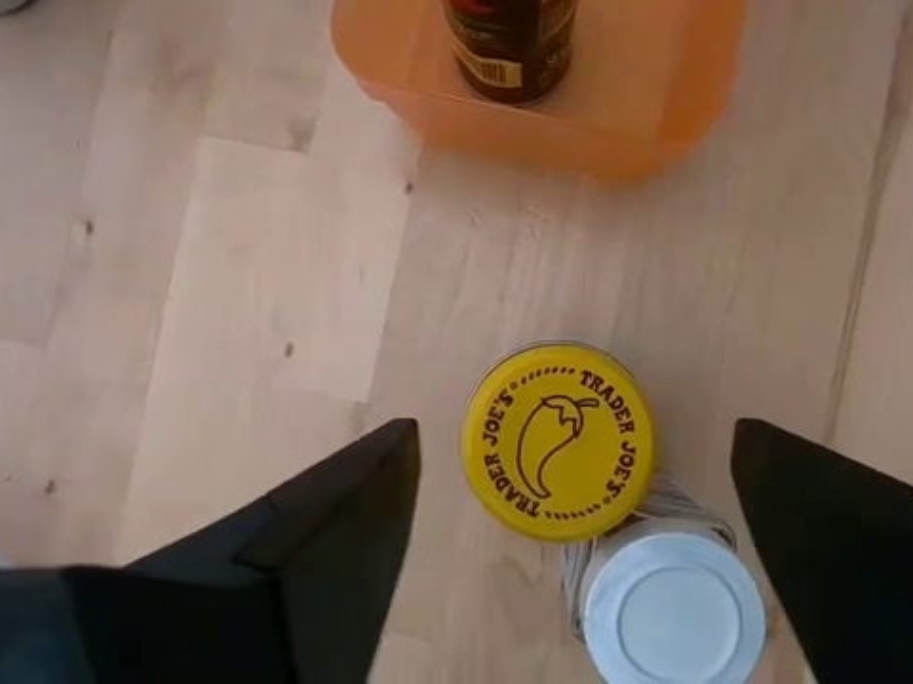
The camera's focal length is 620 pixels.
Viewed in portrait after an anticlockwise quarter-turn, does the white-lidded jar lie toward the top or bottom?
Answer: top
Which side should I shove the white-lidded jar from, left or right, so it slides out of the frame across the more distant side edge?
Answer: right
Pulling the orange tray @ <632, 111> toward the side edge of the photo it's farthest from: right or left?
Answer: left
